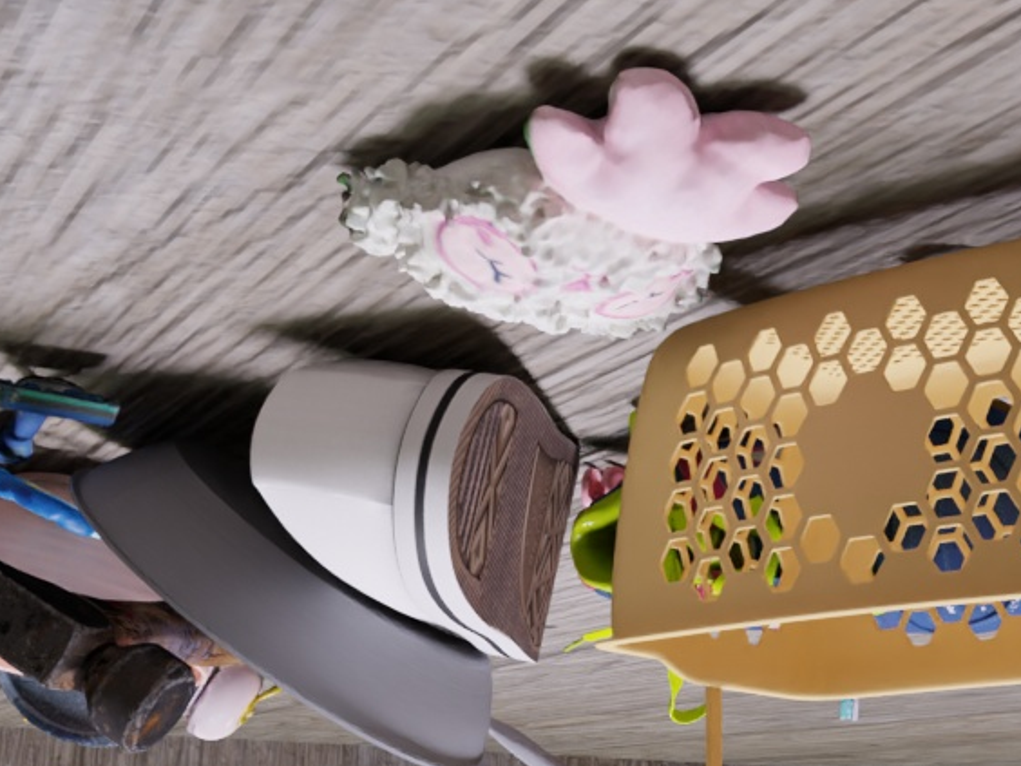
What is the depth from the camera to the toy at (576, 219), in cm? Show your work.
Edge pixels: (411, 279), (807, 135)
Physical size parallel to the image plane ≈ 10.0 cm
Size in the image = √((807 − 411)² + (279 − 135)²) = 421 px
Focal length ≈ 1660 px
Distance = focal length × physical size / size in the image = 1660 × 10.0 / 421 = 39.4 cm
